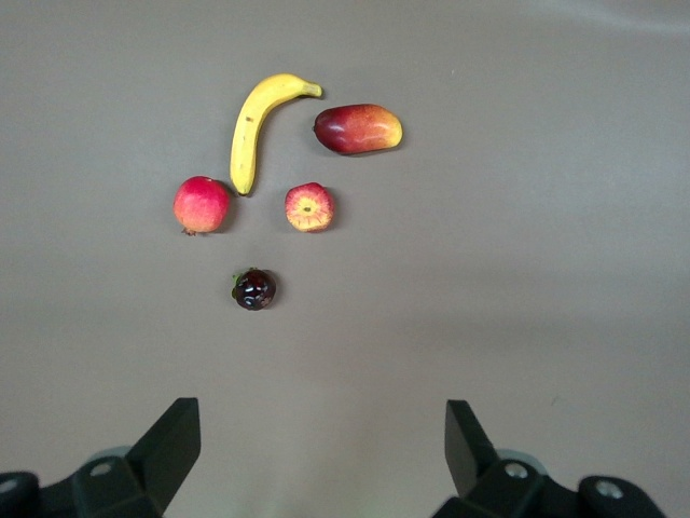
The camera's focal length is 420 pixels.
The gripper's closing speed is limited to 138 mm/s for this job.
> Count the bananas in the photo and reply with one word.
One
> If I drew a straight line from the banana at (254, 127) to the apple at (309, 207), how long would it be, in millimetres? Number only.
141
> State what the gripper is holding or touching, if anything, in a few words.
Nothing at all.
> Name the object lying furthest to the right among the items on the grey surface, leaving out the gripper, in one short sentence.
It is a red and yellow mango.
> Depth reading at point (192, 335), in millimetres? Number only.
665
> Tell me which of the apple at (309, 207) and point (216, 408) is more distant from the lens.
point (216, 408)
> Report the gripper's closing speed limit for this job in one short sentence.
The closing speed limit is 138 mm/s.
